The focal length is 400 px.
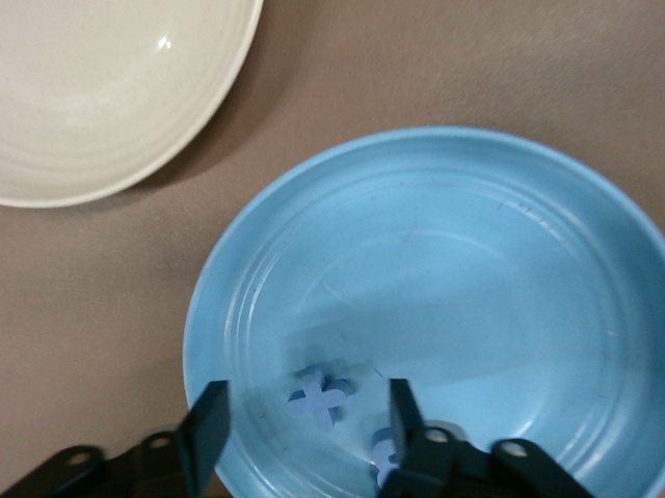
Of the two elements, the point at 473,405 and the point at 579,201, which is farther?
the point at 473,405

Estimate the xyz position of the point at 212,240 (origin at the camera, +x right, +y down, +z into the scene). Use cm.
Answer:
(-5.6, -0.5, 18.5)

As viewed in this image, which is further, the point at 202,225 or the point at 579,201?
the point at 202,225

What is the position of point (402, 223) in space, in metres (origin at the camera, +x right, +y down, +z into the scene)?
(0.028, -0.011, 0.168)

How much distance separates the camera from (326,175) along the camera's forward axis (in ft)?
0.514

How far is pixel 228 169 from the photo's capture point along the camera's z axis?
7.01 inches

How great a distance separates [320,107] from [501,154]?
0.246 feet

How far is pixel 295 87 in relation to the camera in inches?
6.62

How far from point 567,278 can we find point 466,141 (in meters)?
0.074

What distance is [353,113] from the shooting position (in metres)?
0.168

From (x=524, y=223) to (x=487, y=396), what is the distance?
80 mm

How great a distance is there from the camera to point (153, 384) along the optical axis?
204mm

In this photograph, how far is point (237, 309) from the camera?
0.579ft

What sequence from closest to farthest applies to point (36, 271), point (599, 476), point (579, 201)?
point (579, 201) → point (599, 476) → point (36, 271)

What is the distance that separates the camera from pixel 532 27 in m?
0.154

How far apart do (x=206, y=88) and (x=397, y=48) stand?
0.078 metres

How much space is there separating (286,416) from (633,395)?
0.489 ft

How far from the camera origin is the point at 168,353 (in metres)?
0.200

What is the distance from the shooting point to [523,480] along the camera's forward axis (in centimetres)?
9.2

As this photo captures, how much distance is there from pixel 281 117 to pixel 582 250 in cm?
13.4

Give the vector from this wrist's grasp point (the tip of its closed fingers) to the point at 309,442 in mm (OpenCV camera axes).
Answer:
(-1, 32, 28)

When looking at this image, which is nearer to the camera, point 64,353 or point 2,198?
point 2,198

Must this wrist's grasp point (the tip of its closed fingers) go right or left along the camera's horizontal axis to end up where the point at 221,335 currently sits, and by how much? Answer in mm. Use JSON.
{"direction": "left", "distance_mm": 39}

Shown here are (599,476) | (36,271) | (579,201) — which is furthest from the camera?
(36,271)

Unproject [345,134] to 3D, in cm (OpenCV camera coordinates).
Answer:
(0.5, -4.9, 17.0)

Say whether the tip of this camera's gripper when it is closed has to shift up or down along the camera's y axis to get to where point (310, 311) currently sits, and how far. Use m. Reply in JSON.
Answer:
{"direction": "up", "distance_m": 0.032}

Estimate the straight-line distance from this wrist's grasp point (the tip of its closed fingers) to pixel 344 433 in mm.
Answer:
41
